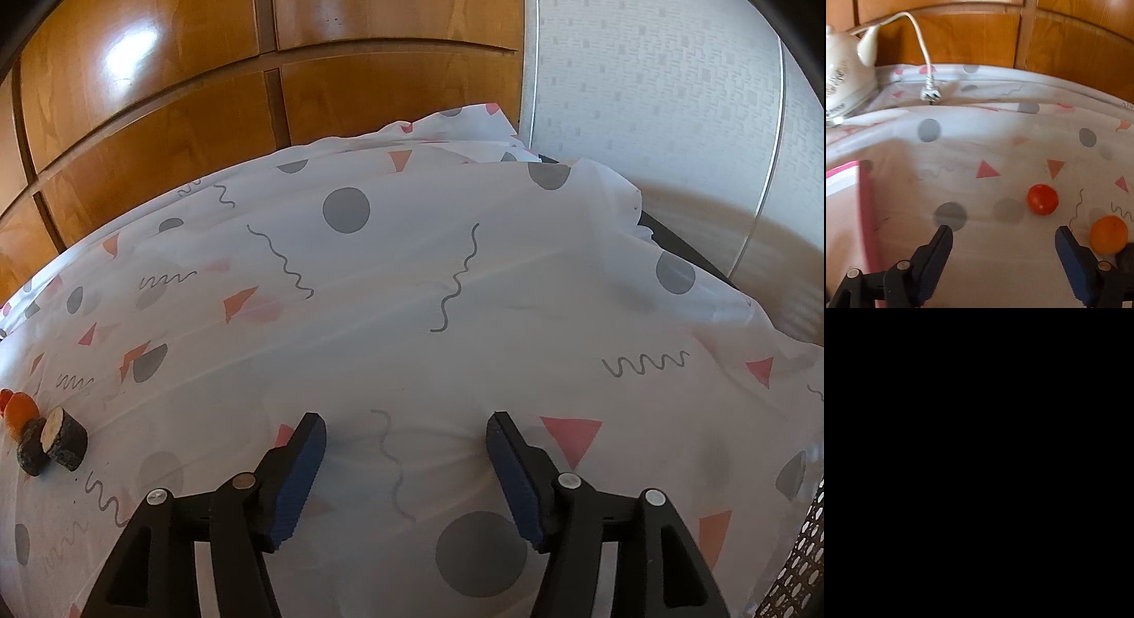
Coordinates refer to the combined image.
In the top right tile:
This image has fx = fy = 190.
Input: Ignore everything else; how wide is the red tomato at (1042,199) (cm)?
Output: 3.1
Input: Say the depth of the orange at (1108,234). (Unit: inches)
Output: 5.7
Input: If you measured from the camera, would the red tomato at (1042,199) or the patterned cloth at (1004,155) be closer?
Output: red tomato
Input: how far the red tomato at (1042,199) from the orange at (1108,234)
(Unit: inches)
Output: 2.8
